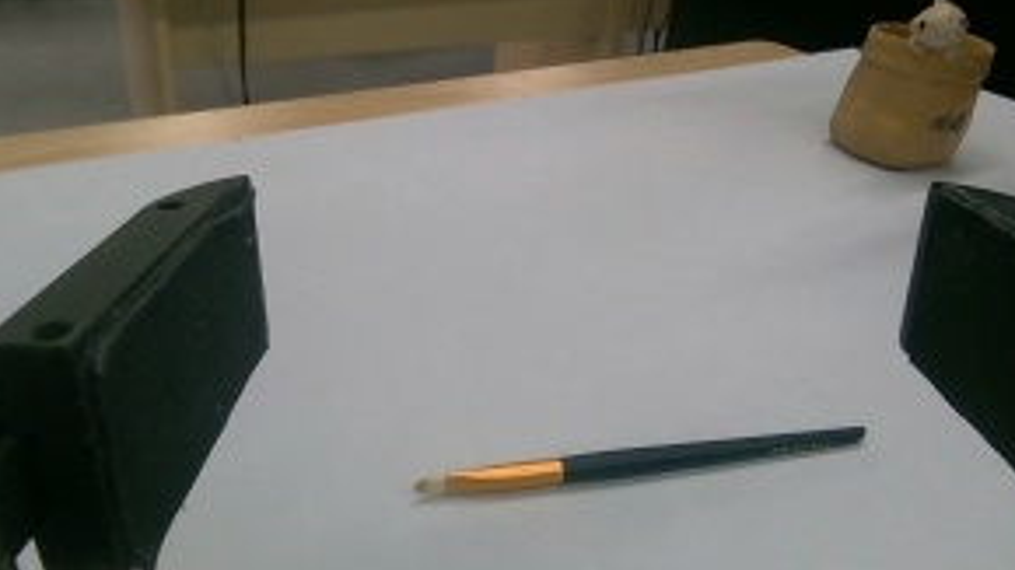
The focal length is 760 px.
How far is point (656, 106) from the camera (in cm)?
54.3
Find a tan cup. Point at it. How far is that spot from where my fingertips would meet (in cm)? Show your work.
Where the fingertips would meet: at (574, 222), depth ≈ 11.2 cm
Tan cup: at (915, 103), depth ≈ 45.7 cm
Forward = object depth − fingertip depth = 45.7 − 11.2 = 34.5 cm
Right of the fingertips ≈ 23.7 cm
Down from the fingertips ≈ -6.6 cm
Distance = √(forward² + right² + down²) = √(34.5² + 23.7² + (-6.6)²) = 42.4 cm
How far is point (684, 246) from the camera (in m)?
0.370
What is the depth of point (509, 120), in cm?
49.6
